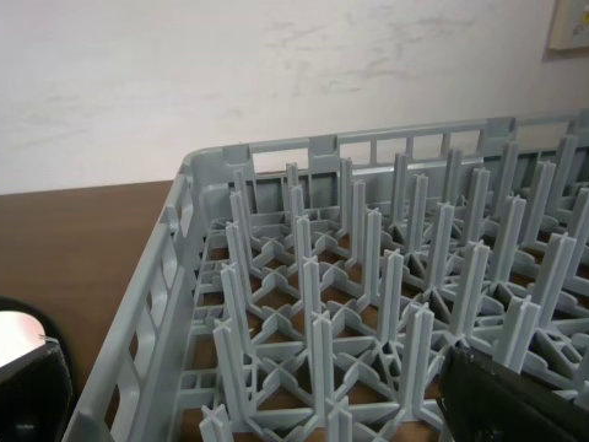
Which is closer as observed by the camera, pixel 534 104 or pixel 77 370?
pixel 77 370

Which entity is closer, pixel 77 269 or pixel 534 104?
pixel 77 269

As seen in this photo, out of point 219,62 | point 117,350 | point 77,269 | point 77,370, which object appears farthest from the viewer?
point 219,62

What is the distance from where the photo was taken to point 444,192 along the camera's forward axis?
1.415 feet

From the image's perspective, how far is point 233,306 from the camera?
26.4 centimetres

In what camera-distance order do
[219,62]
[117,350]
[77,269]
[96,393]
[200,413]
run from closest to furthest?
[96,393] < [117,350] < [200,413] < [77,269] < [219,62]

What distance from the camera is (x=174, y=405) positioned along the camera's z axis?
0.26 metres

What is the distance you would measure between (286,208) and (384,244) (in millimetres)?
116

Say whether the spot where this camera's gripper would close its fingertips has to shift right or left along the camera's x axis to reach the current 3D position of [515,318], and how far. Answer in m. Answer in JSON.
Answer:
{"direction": "right", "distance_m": 0.126}

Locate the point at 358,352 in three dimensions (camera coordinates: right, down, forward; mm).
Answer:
(48, 99, 304)

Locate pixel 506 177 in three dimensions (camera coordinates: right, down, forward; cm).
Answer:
(22.1, -4.6, 43.9)

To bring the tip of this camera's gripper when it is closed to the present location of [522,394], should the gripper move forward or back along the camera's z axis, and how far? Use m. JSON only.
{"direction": "back", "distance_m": 0.021}

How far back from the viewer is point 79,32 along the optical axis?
0.52 m

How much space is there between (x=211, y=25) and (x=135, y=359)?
0.46 meters

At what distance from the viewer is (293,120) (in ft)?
1.97

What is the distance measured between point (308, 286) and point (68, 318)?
25.3cm

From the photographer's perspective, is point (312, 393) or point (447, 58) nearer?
point (312, 393)

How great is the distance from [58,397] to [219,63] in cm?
53.8

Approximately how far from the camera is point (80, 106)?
571mm

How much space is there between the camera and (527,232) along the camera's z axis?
39.6 cm

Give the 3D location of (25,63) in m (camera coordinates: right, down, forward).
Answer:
(-0.390, -0.229, 0.538)

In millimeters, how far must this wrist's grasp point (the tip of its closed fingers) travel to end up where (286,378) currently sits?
189

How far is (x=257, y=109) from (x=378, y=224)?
0.35m

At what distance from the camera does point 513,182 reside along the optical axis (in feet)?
1.59

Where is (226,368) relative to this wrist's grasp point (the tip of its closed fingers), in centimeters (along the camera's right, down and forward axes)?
(-2.9, 4.8, 12.6)

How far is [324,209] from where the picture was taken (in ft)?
1.52

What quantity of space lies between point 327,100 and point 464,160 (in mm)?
214
